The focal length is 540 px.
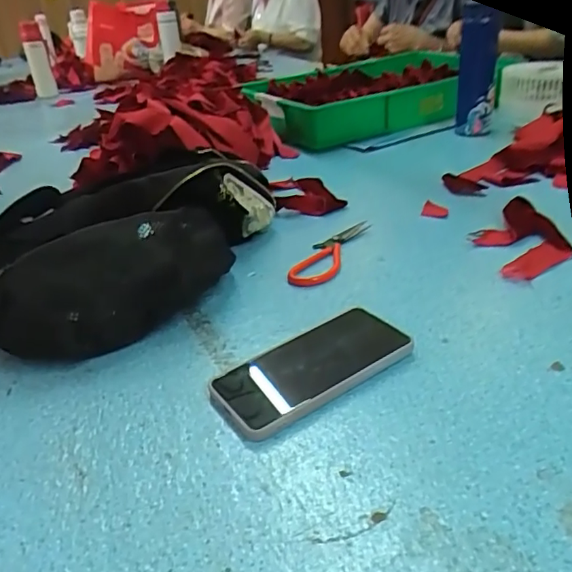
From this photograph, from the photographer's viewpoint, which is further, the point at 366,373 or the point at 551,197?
the point at 551,197

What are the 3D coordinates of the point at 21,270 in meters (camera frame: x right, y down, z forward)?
(-0.239, -0.014, 0.486)

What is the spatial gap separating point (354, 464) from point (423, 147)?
26.89 inches

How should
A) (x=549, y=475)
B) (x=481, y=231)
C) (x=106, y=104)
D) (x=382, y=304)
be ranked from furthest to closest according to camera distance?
(x=106, y=104) > (x=481, y=231) > (x=382, y=304) > (x=549, y=475)

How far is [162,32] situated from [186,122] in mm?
1039

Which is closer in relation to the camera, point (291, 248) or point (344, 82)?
point (291, 248)

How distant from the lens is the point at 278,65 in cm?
191.3

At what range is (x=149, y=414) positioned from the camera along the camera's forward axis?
0.427 metres

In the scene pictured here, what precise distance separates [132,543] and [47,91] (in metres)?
1.905

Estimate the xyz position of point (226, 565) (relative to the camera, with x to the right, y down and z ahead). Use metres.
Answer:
(-0.034, 0.161, 0.310)

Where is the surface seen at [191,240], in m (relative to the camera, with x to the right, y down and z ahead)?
(-0.101, -0.048, 0.577)

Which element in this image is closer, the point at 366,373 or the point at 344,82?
the point at 366,373

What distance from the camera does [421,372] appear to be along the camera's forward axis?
1.428 feet

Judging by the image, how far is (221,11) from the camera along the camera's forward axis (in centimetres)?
249.0

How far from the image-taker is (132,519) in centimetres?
34.3

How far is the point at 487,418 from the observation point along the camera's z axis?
1.267ft

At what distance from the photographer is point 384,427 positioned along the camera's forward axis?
38.8cm

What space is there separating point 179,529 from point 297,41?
2039 mm

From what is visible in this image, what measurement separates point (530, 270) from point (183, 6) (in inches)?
86.58

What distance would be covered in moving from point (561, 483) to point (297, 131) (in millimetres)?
777

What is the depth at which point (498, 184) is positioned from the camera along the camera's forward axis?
2.442 feet

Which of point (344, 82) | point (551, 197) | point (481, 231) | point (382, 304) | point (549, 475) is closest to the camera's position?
point (549, 475)

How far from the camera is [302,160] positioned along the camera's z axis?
0.934m
